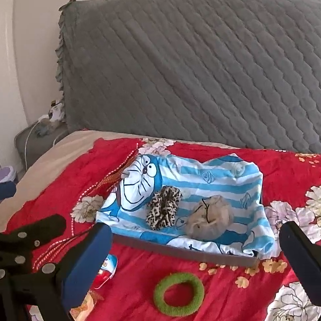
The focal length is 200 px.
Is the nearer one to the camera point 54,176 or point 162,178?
point 162,178

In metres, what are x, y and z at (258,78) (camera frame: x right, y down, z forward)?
(0.299, -0.266, 0.550)

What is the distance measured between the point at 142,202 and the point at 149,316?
25.4cm

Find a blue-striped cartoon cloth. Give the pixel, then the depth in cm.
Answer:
(199, 188), 46.7 cm

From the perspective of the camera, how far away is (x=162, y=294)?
262 millimetres

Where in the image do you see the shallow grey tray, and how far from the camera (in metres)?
(199, 253), 0.303 metres

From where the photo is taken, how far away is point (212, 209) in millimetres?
350

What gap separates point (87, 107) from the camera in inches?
31.83

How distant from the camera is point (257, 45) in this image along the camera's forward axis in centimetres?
51.0

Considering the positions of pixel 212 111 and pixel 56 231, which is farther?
pixel 212 111

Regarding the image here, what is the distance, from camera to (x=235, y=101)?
0.607m

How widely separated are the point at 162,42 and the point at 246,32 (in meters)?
0.281

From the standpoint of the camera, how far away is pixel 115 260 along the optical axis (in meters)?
0.326

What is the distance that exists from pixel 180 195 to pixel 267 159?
0.275 metres

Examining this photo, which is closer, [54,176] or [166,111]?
[54,176]

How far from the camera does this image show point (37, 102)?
129.4 centimetres

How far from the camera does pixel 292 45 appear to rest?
18.24 inches

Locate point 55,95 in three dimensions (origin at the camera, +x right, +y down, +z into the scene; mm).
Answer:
(-739, -432, 1215)

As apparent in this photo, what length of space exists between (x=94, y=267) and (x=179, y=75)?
2.135 ft
